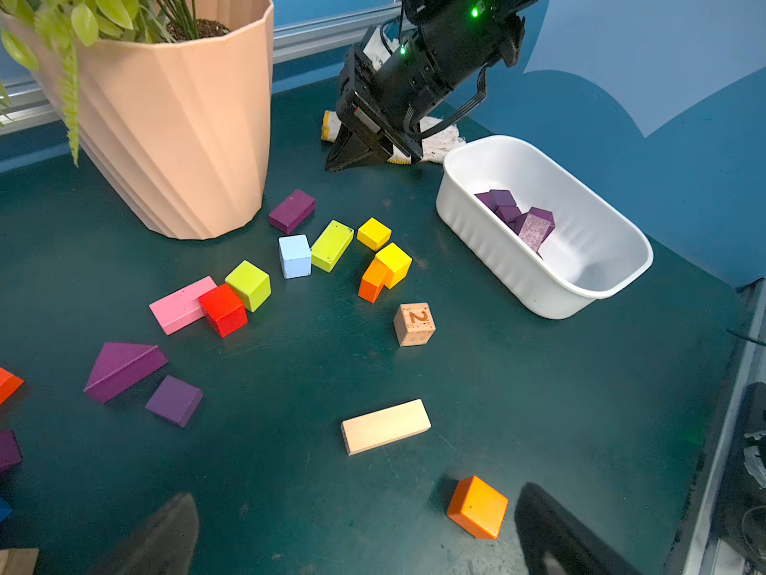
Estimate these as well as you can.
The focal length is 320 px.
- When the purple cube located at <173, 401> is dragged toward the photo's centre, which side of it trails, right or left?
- Left.
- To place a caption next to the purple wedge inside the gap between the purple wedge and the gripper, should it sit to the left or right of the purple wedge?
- Right.
